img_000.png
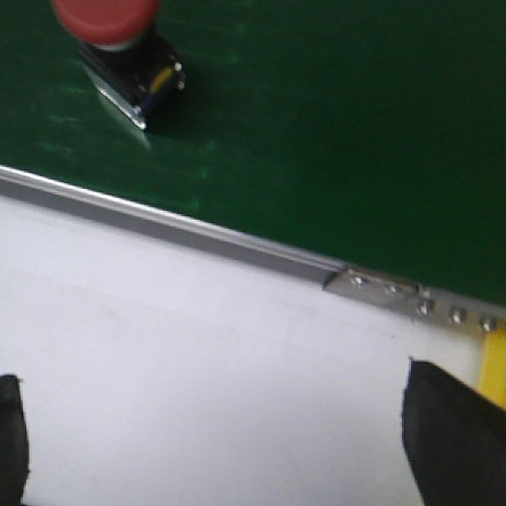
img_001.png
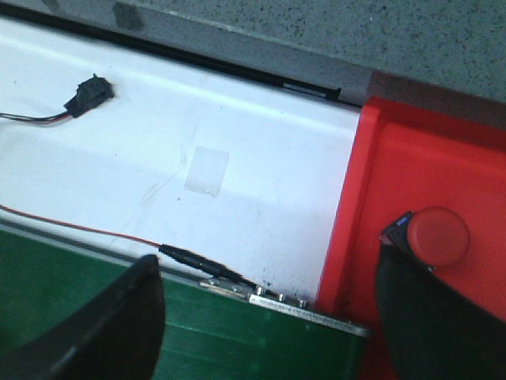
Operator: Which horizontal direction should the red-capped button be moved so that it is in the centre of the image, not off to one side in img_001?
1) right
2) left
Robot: 2)
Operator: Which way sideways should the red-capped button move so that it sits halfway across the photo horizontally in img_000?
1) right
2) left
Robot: 1)
